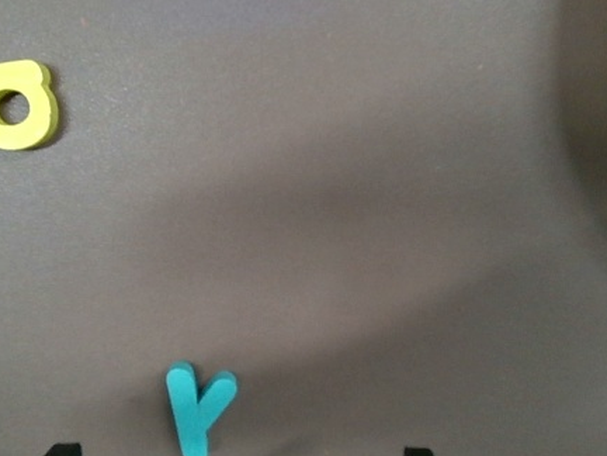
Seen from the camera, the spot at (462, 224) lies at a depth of 0.19 m.
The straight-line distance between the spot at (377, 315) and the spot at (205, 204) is 0.07 m.
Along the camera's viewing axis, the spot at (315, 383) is 0.19 m out.
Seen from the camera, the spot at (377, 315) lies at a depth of 0.19 m.
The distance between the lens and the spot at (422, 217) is 0.19 m.
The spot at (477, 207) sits 0.19 m from the camera.
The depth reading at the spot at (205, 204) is 0.18 m.
